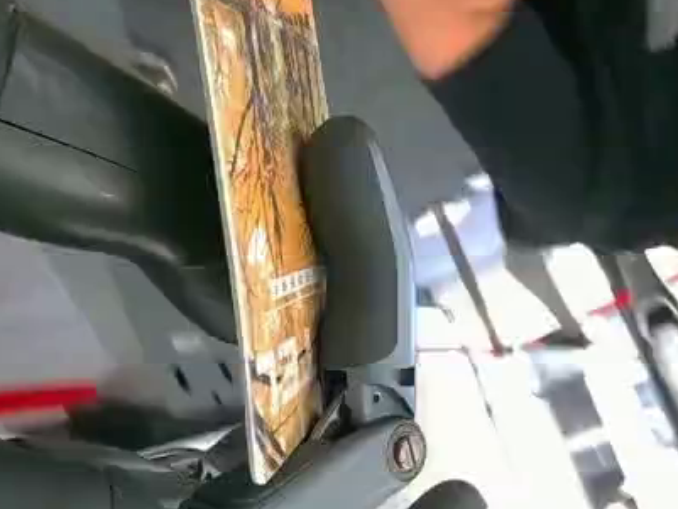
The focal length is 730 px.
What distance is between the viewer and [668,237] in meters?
0.795

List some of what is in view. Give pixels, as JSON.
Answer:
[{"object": "card", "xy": [266, 190]}]

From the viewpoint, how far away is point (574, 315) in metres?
3.332

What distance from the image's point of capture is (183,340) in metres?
1.219

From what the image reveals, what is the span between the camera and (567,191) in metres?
0.756

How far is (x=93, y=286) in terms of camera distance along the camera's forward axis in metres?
1.230

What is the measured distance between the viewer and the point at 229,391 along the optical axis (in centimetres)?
121.0
